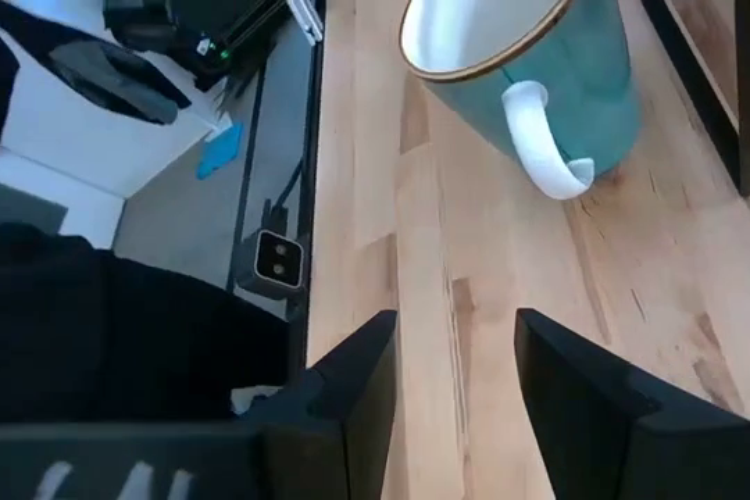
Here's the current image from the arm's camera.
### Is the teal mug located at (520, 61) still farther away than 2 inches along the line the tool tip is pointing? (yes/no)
yes

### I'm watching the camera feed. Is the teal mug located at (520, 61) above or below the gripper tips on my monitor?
above

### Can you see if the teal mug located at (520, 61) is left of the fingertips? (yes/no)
no

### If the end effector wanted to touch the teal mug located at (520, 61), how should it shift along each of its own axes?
1.1 inches to the right, 2.5 inches up, 3.7 inches forward

